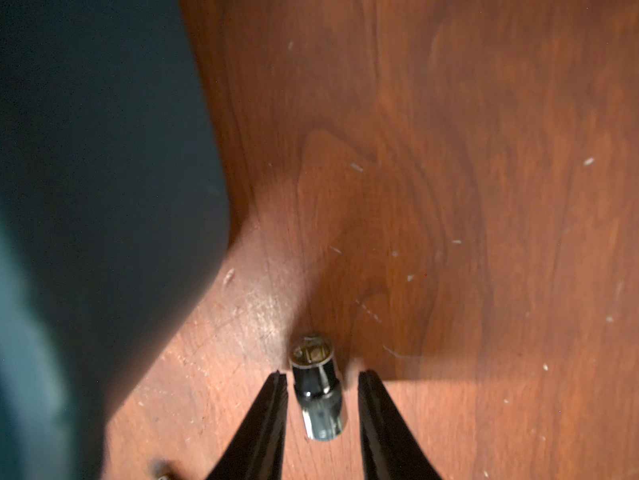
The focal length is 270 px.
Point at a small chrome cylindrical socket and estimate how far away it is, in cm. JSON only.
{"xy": [312, 357], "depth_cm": 9.1}
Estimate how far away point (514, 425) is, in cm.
9.9
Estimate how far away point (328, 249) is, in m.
0.085
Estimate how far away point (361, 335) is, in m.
0.094
